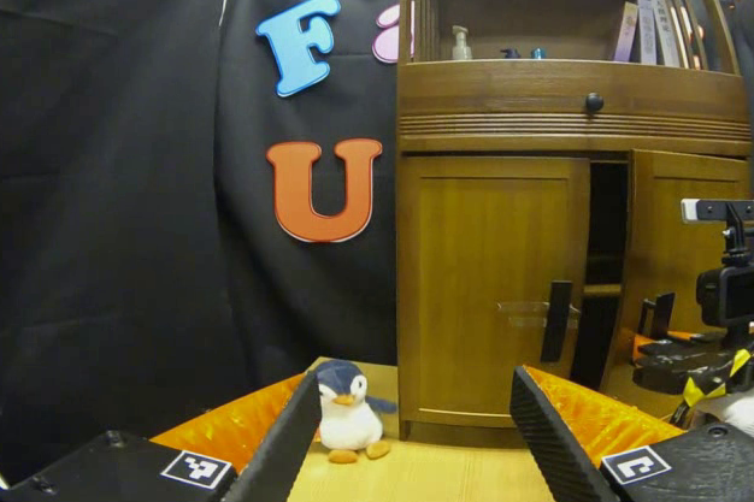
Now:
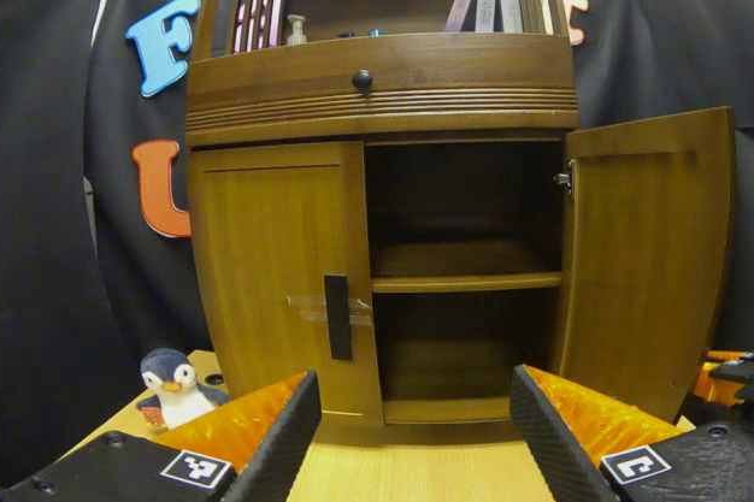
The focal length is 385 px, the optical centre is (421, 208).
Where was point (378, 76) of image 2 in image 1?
[606, 99]
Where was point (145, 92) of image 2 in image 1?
[281, 91]
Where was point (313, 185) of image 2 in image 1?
[540, 197]
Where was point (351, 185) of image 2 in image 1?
[576, 199]
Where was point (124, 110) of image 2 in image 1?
[257, 108]
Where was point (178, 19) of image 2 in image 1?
[317, 20]
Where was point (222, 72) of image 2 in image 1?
[439, 79]
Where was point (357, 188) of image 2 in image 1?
[581, 201]
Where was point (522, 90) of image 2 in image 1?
[715, 123]
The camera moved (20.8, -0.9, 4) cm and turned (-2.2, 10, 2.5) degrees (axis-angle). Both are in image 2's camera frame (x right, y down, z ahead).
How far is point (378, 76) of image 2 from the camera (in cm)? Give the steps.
In image 1: (606, 99)
Lens distortion: too large to triangulate
Depth by eye ~ 45.9 cm
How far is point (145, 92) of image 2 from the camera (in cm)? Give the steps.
In image 1: (281, 91)
Lens distortion: too large to triangulate
Depth by eye ~ 81.8 cm
